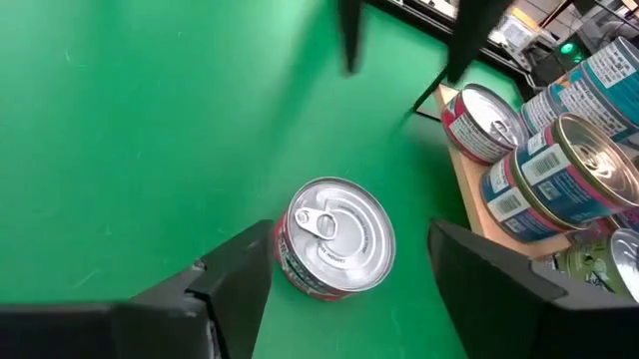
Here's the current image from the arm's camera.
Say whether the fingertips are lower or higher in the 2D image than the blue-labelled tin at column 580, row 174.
The fingertips are lower in the 2D image.
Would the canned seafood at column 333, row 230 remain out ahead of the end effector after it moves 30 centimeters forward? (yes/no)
No.
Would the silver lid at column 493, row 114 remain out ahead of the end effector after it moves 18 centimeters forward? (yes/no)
Yes.
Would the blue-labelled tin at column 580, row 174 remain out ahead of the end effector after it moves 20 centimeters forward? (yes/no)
No.
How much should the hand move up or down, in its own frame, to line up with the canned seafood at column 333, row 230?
The TCP, moving up or down in the tool frame to center on the canned seafood at column 333, row 230, needs to go 58 millimeters down.
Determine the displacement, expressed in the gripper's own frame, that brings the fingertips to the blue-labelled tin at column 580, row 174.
In the tool frame, the offset from the fingertips to the blue-labelled tin at column 580, row 174 is 173 millimeters to the right, 20 millimeters down and 117 millimeters forward.
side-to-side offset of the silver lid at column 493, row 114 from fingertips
168 millimeters to the right to line up with the silver lid at column 493, row 114.
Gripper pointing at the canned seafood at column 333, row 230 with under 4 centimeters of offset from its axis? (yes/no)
No.
